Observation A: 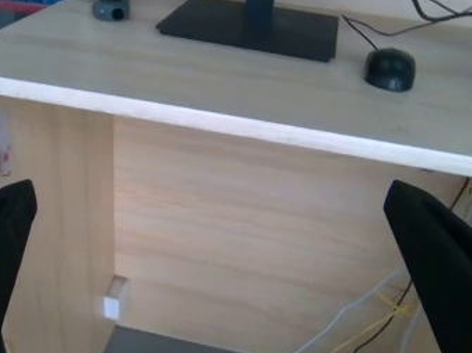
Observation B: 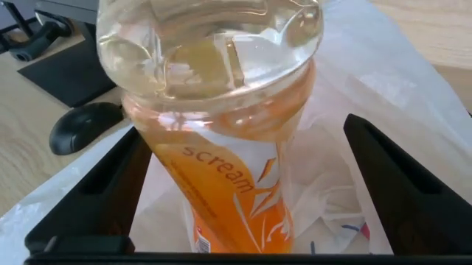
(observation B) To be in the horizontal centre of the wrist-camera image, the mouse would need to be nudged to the right.
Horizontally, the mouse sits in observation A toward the right.
